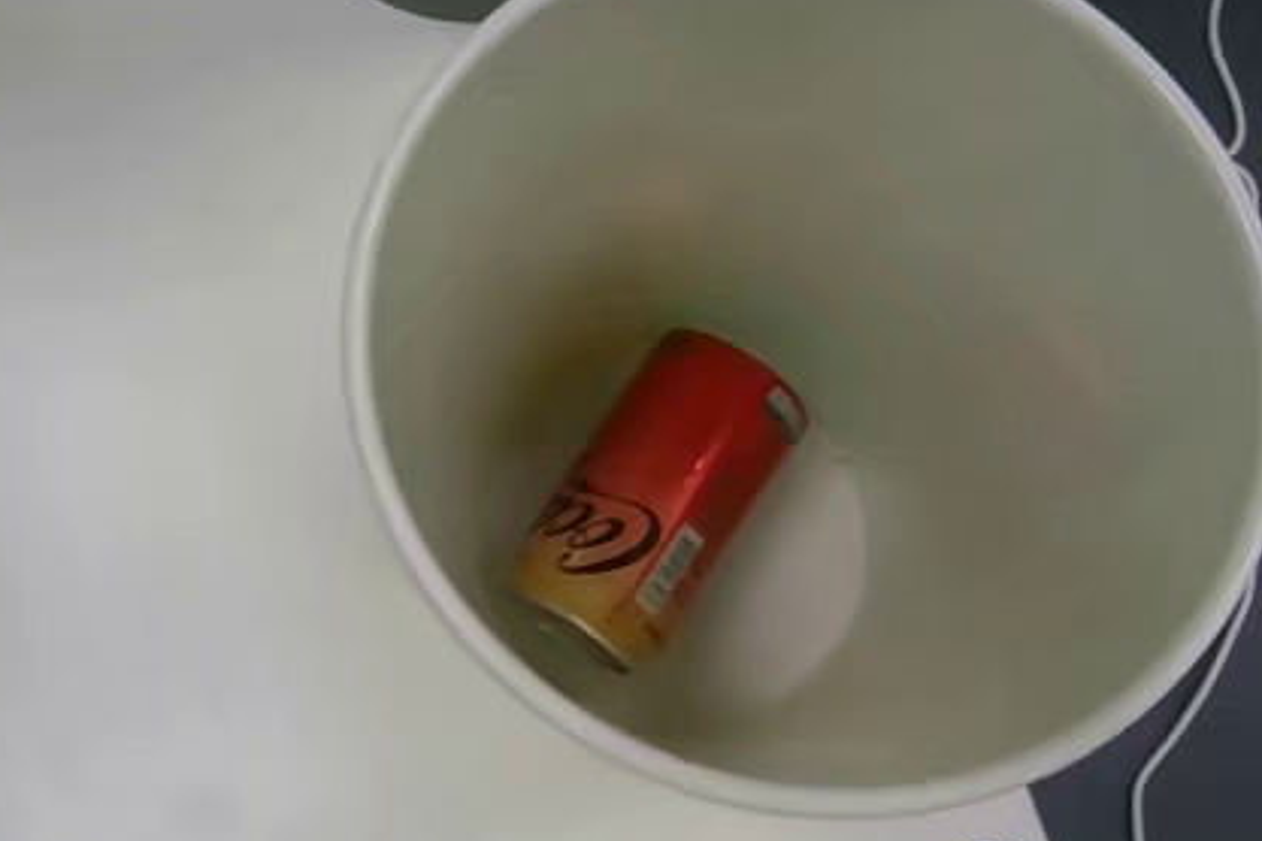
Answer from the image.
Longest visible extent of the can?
12.2 centimetres.
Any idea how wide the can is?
6.3 centimetres.
